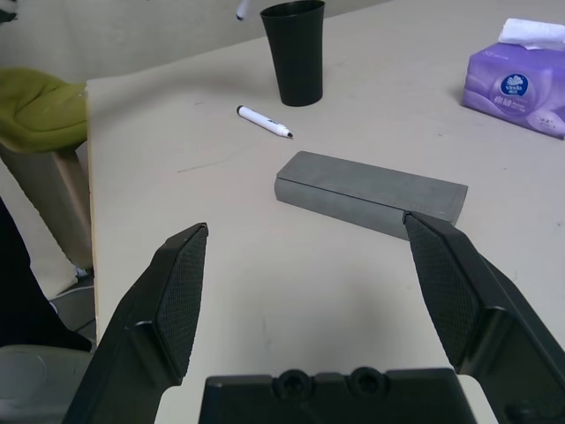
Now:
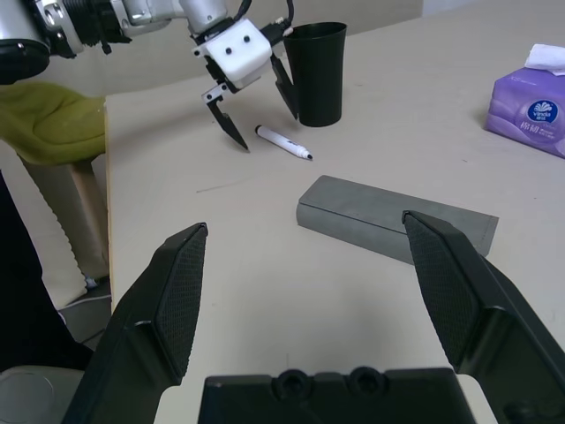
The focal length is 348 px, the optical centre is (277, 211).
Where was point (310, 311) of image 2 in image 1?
[287, 279]
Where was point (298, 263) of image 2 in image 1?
[277, 236]
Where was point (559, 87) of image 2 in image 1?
[530, 61]
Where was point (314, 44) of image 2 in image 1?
[292, 22]
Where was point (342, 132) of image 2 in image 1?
[321, 109]
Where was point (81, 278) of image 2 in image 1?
[71, 268]
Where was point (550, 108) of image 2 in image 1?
[521, 81]
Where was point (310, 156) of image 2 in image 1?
[290, 134]
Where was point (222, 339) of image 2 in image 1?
[203, 308]
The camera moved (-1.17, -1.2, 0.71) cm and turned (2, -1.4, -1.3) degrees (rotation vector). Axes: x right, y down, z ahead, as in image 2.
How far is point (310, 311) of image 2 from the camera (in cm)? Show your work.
Match in image 1: (287, 279)
Lens distortion: small
Corrected for the turn = (287, 279) rotated by (-2, 1.4, 1.3) degrees = (294, 292)
Shift in y = 292 - 311 = -19 px
Pixels from centre = 292 - 211 = 81 px
Depth = (focal length × move down - pixels from centre × move ahead) / shift = (348 × (-1.2) - 81 × 0.71) / (-19) = (-417.6 - 57.51) / (-19) = -475.11 / (-19) = 25.0 cm
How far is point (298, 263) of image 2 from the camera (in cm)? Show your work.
Match in image 1: (277, 236)
Lens distortion: small
Corrected for the turn = (277, 236) rotated by (-2, 1.4, 1.3) degrees = (285, 248)
Shift in y = 248 - 263 = -15 px
Pixels from centre = 248 - 211 = 37 px
Depth = (focal length × move down - pixels from centre × move ahead) / shift = (348 × (-1.2) - 37 × 0.71) / (-15) = (-417.6 - 26.27) / (-15) = -443.87 / (-15) = 29.6 cm
